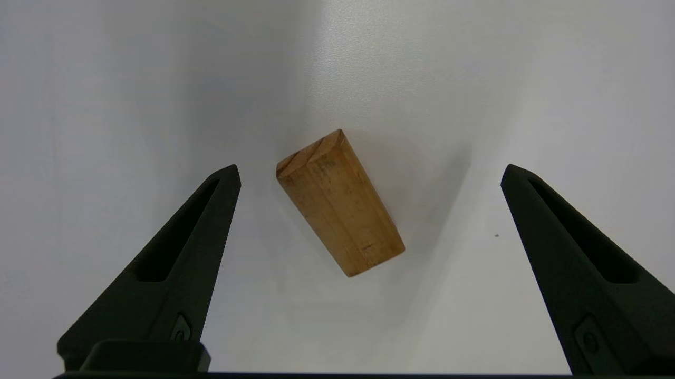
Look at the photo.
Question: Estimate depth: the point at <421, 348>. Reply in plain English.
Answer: Close to 23.3 centimeters.

